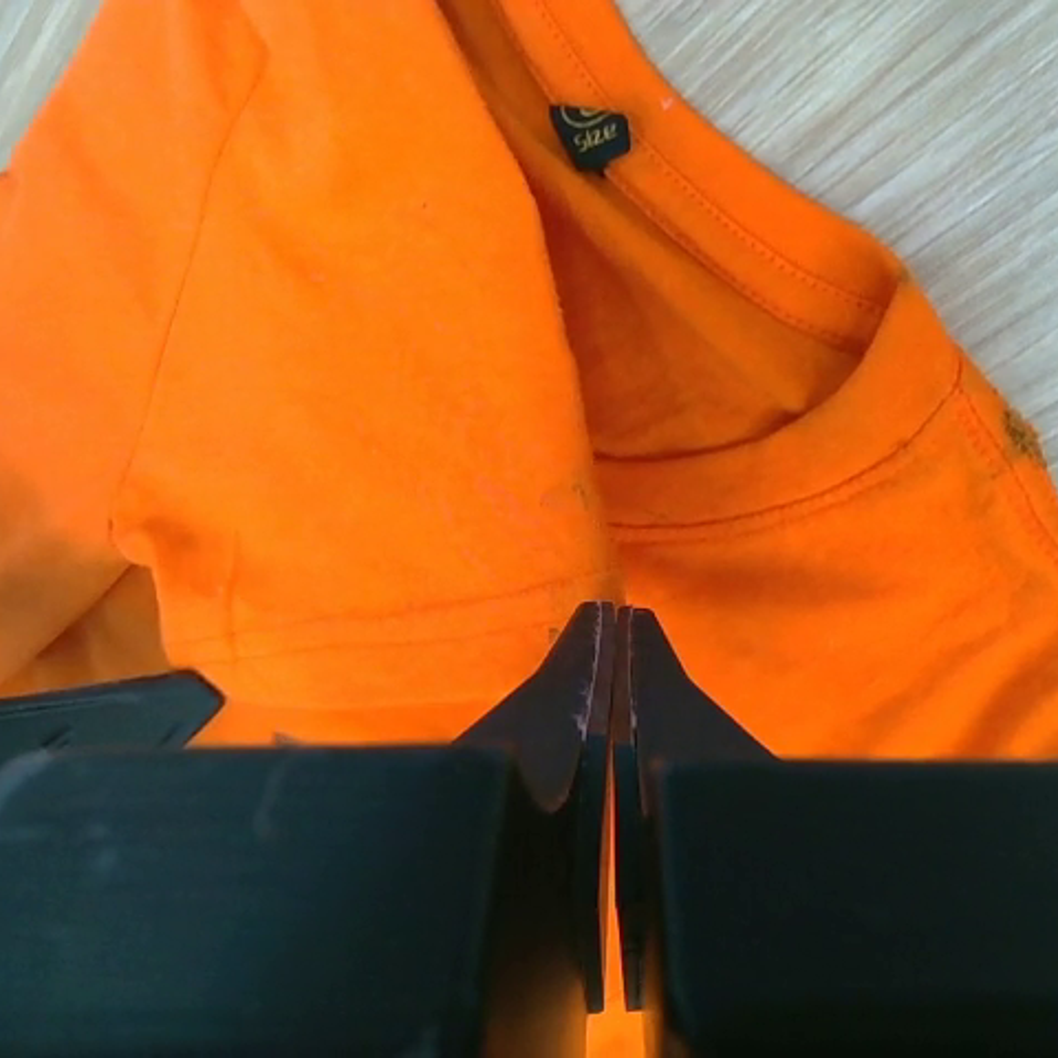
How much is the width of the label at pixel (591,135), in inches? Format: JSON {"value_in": 0.6}
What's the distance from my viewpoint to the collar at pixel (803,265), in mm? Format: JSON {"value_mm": 177}
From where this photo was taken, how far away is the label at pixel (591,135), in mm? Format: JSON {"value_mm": 180}
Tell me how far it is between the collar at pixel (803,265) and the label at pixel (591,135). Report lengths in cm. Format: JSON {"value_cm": 5.2}
